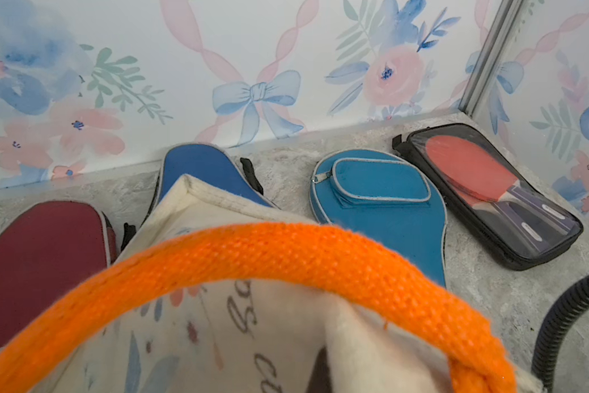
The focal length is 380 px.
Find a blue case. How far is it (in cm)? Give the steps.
Pixel: (374, 194)
Opposite edges: (316, 167), (444, 234)
Span in pixels = sqrt((444 - 316)^2 + (234 - 167)^2) = 144 px
True span ≈ 19.6 cm
Depth = focal length * true span / span in pixels = 380 * 19.6 / 144 = 51.7 cm
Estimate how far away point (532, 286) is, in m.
0.508
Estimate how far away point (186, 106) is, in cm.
54.3
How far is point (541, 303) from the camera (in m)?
0.492
